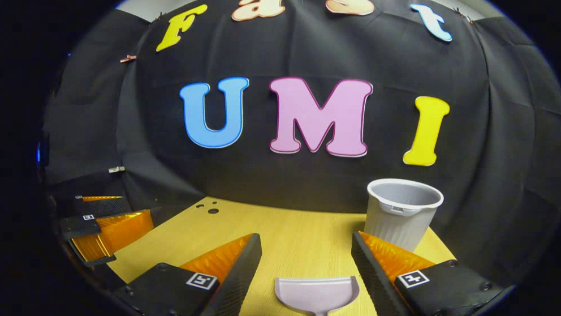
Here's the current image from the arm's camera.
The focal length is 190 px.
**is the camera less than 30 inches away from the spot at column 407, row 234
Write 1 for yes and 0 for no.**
1

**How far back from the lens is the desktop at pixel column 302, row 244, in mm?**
Close to 544 millimeters.

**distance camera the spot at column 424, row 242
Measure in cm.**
Depth: 42.5 centimeters.

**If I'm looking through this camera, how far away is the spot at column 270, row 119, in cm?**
Depth: 66.8 centimeters.

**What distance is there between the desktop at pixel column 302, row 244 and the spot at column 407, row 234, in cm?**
It comes to 34.1 centimeters.

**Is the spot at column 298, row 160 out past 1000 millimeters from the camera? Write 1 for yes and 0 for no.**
0

